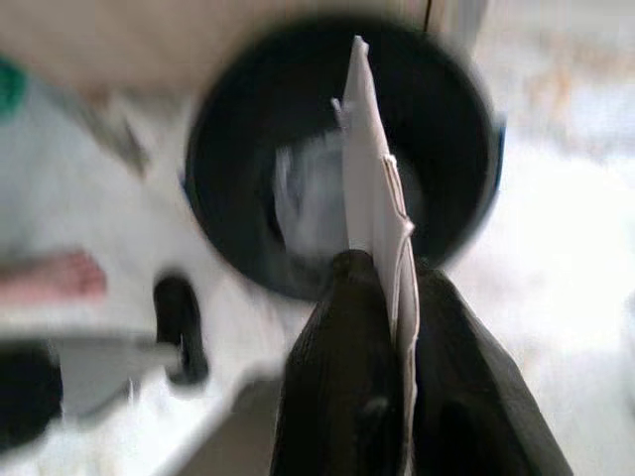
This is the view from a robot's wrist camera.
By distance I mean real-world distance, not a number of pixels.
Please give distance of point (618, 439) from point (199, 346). 64.8 cm
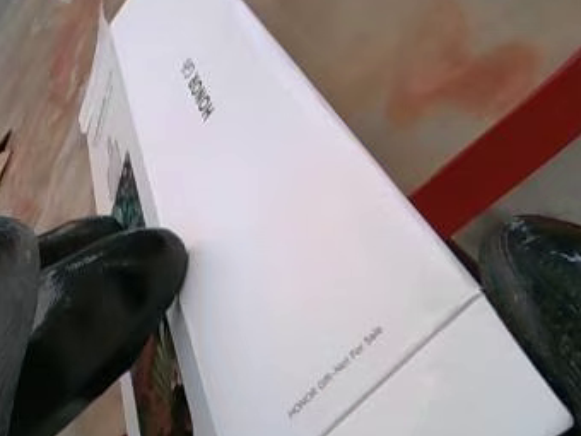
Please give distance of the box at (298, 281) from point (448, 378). 4.1 cm
